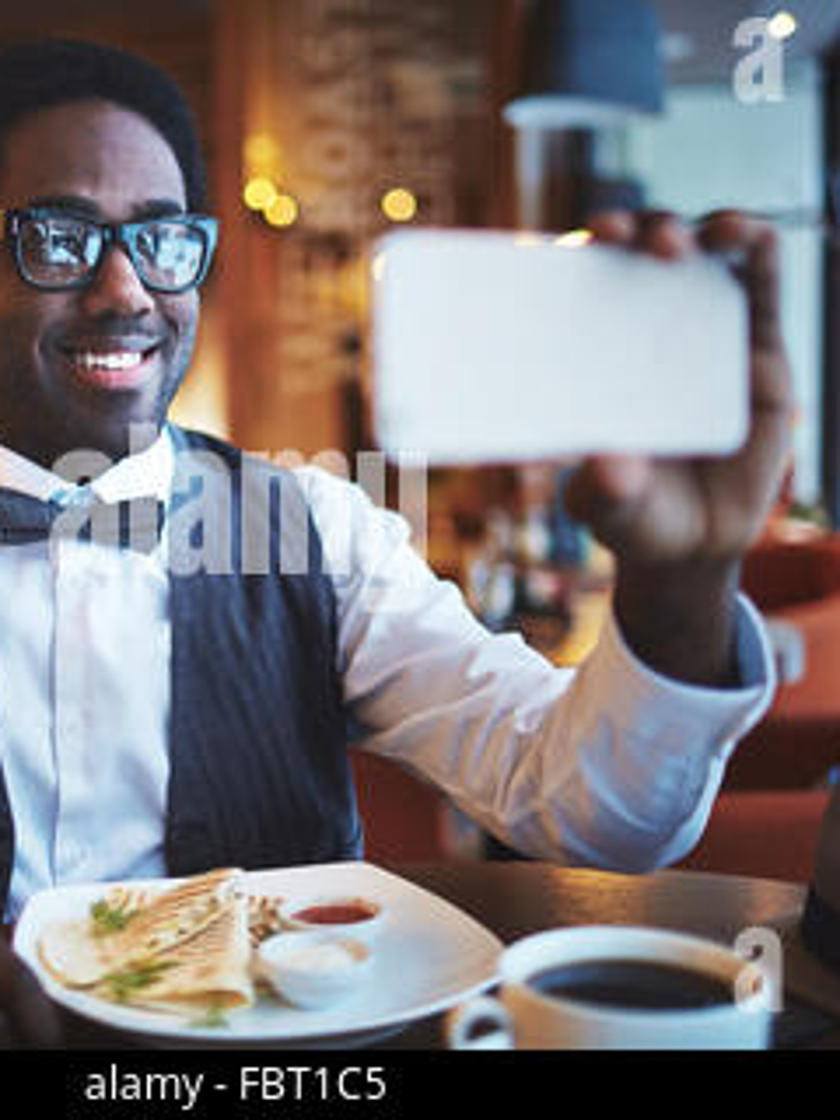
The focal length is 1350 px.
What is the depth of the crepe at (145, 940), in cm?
102.3
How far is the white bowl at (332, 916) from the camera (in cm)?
106.8
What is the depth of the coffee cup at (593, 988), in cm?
81.4
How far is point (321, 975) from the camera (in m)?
0.95
